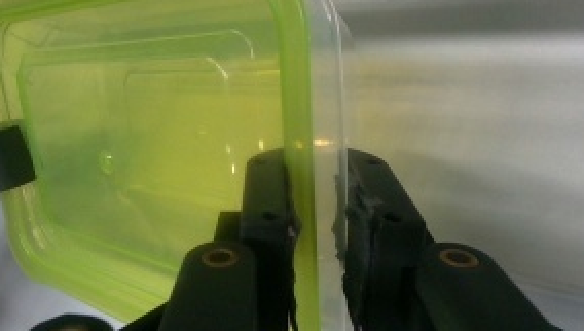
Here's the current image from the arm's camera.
Pick the farther one: the spot at column 451, row 280 or the spot at column 227, row 132.
Answer:
spot at column 227, row 132
Range to the yellow-green translucent container near column 142, row 128 in cm?
Answer:
18.0
Which is the more distant of the spot at column 110, row 167 and the spot at column 541, row 25?
Answer:
spot at column 110, row 167
Which lies at a shorter distance from the camera: the spot at column 272, row 307 or the spot at column 101, row 83?
Answer:
spot at column 272, row 307
Camera distance of the spot at column 130, row 58 in cm?
Answer:
17.3
